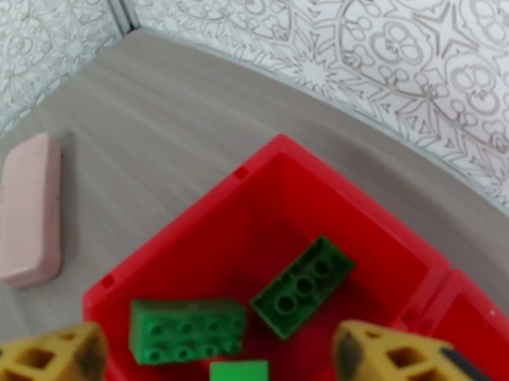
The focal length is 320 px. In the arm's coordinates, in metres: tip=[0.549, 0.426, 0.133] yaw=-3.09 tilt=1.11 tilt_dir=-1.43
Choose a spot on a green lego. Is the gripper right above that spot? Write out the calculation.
Green lego: pixel (293, 297)
Spot straight below the gripper: (256, 359)
Gap right in the picture ~ 0.023 m
Gap up in the picture ~ 0.038 m
Picture right, in the arm's axes = (cos(yaw), sin(yaw)) = (cos(-3.09), sin(-3.09)) = (-0.999, -0.052)
Picture up, in the arm's axes = (-sin(yaw), cos(yaw)) = (0.052, -0.999)
Move = gap right * picture right + gap up * picture up = 0.023 * (-0.999, -0.052) + 0.038 * (0.052, -0.999) = (-0.021, -0.039) m
Target = tip + move = (0.549, 0.426) + (-0.021, -0.039) = (0.528, 0.387) m
Distance to move = sqrt((-0.021)**2 + (-0.039)**2) = 0.044 m
Lined up (within 0.02 m)? 0.044 >= 0.02, so no
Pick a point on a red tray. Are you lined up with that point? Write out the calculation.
Red tray: pixel (231, 242)
Spot straight below the gripper: (256, 359)
Gap right in the picture ~ -0.012 m
Gap up in the picture ~ 0.074 m
Picture right, in the arm's axes = (cos(yaw), sin(yaw)) = (cos(-3.09), sin(-3.09)) = (-0.999, -0.052)
Picture up, in the arm's axes = (-sin(yaw), cos(yaw)) = (0.052, -0.999)
Move = gap right * picture right + gap up * picture up = -0.012 * (-0.999, -0.052) + 0.074 * (0.052, -0.999) = (0.016, -0.073) m
Target = tip + move = (0.549, 0.426) + (0.016, -0.073) = (0.565, 0.353) m
Distance to move = sqrt(0.016**2 + (-0.073)**2) = 0.075 m
Lined up (within 0.02 m)? 0.075 >= 0.02, so no
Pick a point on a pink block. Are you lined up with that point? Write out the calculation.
Pink block: pixel (27, 258)
Spot straight below the gripper: (256, 359)
Gap right in the picture ~ -0.184 m
Gap up in the picture ~ 0.069 m
Picture right, in the arm's axes = (cos(yaw), sin(yaw)) = (cos(-3.09), sin(-3.09)) = (-0.999, -0.052)
Picture up, in the arm's axes = (-sin(yaw), cos(yaw)) = (0.052, -0.999)
Move = gap right * picture right + gap up * picture up = -0.184 * (-0.999, -0.052) + 0.069 * (0.052, -0.999) = (0.187, -0.059) m
Target = tip + move = (0.549, 0.426) + (0.187, -0.059) = (0.736, 0.367) m
Distance to move = sqrt(0.187**2 + (-0.059)**2) = 0.196 m
Lined up (within 0.02 m)? 0.196 >= 0.02, so no
